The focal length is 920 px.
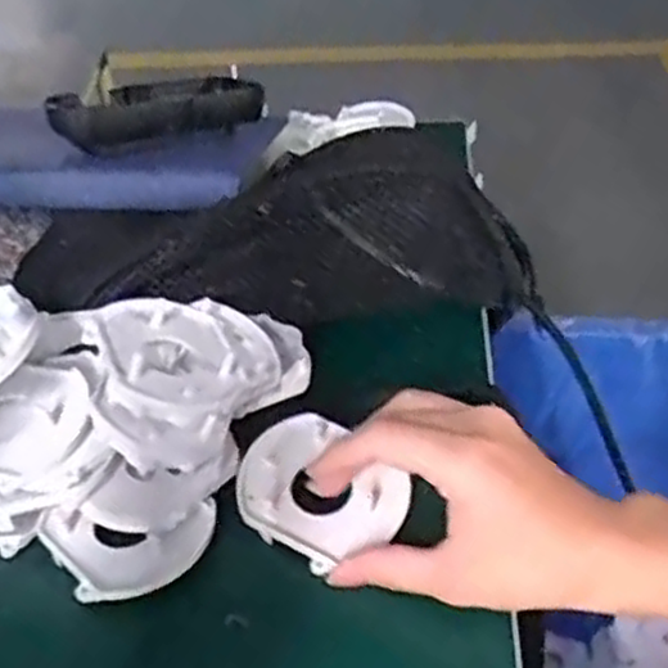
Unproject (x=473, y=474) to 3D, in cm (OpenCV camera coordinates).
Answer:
(5.0, 5.0, 32.3)

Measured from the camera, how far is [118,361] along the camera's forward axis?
38.0 centimetres

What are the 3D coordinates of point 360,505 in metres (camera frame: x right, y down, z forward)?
(0.011, 0.071, 0.374)

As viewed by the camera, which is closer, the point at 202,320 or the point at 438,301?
the point at 202,320

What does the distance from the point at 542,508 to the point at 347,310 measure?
6.56 inches

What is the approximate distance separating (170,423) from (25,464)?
60mm

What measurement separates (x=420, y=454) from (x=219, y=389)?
105 mm

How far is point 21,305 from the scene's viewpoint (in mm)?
377

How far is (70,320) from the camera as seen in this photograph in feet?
1.340

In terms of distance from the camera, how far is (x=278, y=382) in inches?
16.85

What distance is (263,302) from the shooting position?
0.461 metres

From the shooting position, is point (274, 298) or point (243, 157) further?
point (243, 157)

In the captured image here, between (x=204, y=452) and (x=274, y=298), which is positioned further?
(x=274, y=298)

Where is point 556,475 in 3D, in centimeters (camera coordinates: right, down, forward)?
(8.4, 5.3, 33.9)

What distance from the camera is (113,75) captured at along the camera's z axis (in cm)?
172.4

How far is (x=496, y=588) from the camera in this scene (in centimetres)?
33.4

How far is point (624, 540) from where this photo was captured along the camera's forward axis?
0.331m

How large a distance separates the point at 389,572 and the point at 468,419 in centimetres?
6.7

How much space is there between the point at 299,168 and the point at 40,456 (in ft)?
0.626

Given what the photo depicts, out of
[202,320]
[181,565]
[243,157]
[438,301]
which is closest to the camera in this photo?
[181,565]

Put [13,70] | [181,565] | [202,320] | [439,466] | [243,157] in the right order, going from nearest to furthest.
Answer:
[439,466], [181,565], [202,320], [243,157], [13,70]

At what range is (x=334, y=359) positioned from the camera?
1.508ft

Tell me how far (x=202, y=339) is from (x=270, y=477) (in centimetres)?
7.1
